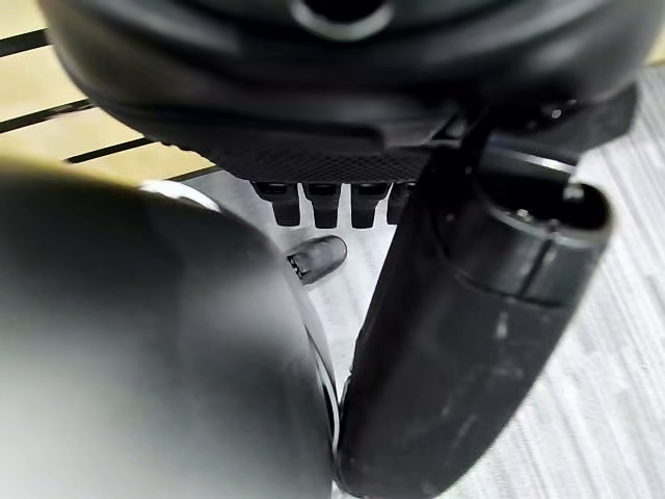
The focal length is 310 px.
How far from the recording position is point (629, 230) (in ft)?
2.399

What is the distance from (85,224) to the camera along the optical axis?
68 mm

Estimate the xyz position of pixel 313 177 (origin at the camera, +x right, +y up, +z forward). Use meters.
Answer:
(-0.010, 0.023, 0.088)

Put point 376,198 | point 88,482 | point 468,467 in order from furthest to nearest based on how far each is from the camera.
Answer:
point 376,198 → point 468,467 → point 88,482

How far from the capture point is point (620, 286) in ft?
2.289

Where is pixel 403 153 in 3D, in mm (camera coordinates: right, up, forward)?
(11, 22, 64)

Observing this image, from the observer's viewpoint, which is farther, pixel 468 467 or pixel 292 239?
pixel 292 239

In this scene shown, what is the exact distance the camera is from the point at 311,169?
83 mm

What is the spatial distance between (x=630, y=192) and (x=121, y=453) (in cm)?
101.8

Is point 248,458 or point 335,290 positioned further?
point 335,290

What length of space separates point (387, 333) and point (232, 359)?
3.7 centimetres

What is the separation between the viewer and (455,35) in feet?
0.140

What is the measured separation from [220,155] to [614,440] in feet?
2.880

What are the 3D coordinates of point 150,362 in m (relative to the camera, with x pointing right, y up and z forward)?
(-0.039, -0.020, 0.062)

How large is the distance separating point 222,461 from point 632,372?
2.898 feet

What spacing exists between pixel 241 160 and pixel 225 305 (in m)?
0.036

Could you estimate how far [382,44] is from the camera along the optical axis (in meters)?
0.044

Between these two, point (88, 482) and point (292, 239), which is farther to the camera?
point (292, 239)

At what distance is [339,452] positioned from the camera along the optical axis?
0.279ft

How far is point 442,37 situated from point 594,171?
93.4 cm

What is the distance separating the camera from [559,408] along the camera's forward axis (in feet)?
2.054

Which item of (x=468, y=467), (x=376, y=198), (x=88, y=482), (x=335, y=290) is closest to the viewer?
(x=88, y=482)

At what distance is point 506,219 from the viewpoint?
4.5 centimetres
